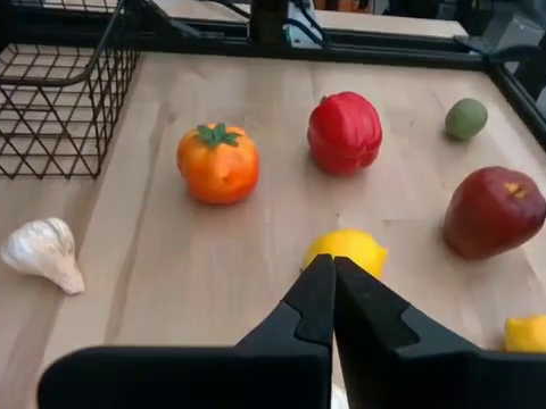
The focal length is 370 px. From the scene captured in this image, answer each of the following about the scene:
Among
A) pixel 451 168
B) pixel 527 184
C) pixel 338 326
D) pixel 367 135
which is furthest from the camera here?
pixel 451 168

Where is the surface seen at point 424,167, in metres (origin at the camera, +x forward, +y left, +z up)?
(0.426, -0.181, 0.044)

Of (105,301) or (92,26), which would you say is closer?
(105,301)

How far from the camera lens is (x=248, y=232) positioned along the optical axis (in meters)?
0.352

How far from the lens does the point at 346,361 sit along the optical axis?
8.6cm

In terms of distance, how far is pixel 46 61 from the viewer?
0.516m

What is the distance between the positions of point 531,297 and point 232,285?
10.80 inches

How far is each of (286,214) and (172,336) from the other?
153 millimetres

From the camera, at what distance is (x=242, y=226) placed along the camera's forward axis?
35.7 cm

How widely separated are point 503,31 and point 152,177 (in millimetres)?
2352

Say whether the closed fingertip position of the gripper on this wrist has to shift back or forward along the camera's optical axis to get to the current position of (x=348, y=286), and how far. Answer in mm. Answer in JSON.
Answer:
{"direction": "back", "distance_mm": 25}

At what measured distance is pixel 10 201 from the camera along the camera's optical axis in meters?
0.362

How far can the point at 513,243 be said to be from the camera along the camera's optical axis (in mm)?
297

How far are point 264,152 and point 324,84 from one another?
0.173 m

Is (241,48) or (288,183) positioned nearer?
(288,183)

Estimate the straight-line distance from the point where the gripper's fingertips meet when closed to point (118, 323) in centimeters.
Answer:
24.0

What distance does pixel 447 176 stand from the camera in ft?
1.372

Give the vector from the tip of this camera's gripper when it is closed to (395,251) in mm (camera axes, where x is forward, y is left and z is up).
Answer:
(239, -99, -27)

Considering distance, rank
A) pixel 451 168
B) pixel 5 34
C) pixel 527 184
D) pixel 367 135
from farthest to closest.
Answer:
1. pixel 5 34
2. pixel 451 168
3. pixel 367 135
4. pixel 527 184

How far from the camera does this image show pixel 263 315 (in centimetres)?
30.1

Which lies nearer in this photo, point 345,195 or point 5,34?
point 345,195

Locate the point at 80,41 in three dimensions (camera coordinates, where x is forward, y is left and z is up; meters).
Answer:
(0.541, 0.272, 0.231)

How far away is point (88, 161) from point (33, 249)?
13.6 cm

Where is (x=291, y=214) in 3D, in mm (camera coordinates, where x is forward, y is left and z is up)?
(369, -20, -10)

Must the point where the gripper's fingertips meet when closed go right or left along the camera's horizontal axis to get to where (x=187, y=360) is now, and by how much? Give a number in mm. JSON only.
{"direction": "left", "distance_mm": 27}

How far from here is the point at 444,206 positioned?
1.271 feet

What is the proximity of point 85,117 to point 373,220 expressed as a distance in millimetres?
350
